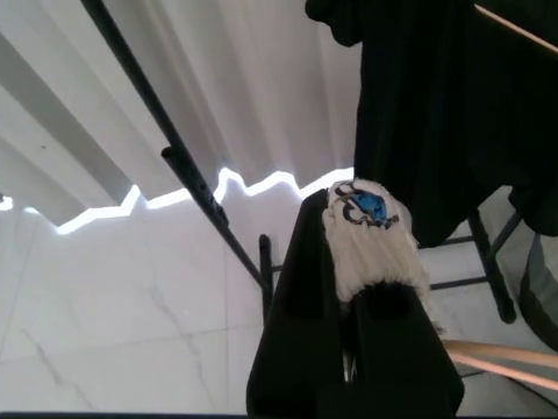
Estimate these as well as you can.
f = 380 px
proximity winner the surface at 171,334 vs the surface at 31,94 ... the surface at 31,94
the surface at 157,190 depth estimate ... 1.48 meters
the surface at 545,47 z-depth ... 0.40 meters
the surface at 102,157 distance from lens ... 1.37 meters
